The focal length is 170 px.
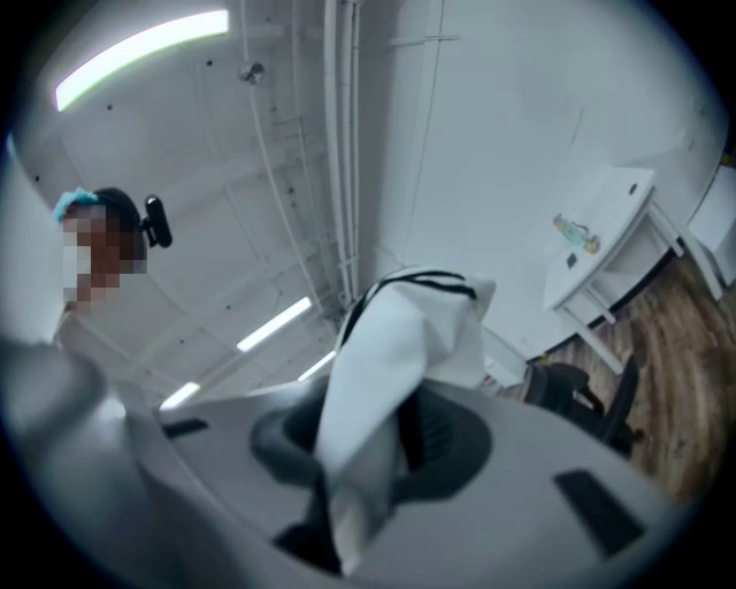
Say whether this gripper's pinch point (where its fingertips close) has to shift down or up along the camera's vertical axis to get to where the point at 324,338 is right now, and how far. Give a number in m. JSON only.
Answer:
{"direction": "down", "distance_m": 1.361}

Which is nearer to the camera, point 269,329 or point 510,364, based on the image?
point 510,364

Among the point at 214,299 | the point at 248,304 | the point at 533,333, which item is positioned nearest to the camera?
the point at 533,333

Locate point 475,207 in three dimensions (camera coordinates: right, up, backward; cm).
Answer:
(86.4, 70.5, -128.4)

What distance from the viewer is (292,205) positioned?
7.800 feet

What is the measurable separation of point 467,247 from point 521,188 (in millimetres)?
735

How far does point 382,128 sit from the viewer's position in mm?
1426

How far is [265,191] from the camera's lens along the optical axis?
196.9 cm

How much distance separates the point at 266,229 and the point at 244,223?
1.133 feet

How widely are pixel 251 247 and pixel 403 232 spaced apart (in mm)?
2218

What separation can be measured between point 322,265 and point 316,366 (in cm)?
325.4

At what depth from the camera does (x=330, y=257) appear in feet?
9.59

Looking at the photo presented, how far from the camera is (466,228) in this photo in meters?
1.46

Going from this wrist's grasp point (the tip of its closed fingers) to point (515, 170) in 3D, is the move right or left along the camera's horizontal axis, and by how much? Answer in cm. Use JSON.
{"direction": "right", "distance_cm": 101.2}

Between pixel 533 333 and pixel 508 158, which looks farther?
pixel 533 333

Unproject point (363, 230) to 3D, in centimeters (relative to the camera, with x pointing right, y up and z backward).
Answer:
(-17.1, 95.9, -271.7)

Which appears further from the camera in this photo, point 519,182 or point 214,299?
point 214,299

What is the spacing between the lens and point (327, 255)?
2826mm

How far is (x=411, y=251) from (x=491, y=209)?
3.677ft

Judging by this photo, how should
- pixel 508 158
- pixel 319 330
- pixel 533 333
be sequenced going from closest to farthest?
pixel 508 158 < pixel 533 333 < pixel 319 330

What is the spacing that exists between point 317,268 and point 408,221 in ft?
6.87

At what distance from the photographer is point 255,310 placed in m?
2.82

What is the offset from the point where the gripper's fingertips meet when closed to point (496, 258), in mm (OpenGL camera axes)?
(1118, 342, -1278)

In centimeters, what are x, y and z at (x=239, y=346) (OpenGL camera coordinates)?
(-185.0, -78.3, -196.6)

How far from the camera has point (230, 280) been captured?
222.8 centimetres

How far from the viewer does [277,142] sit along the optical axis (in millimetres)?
1629

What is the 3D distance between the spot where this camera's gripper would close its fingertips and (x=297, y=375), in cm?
586.3
